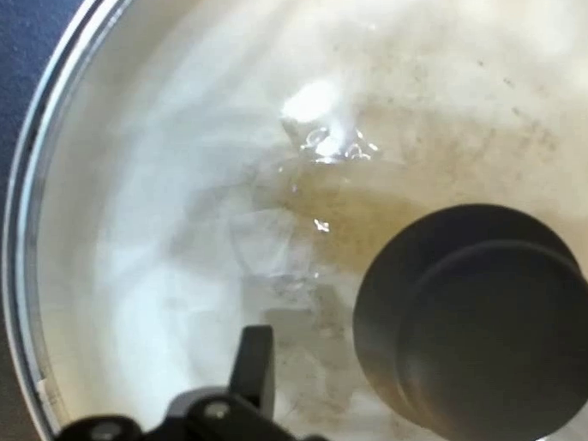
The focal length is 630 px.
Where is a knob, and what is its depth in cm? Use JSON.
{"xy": [500, 344], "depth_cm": 14.7}
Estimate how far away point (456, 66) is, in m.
0.24
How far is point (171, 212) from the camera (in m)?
0.25
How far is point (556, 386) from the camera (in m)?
0.15
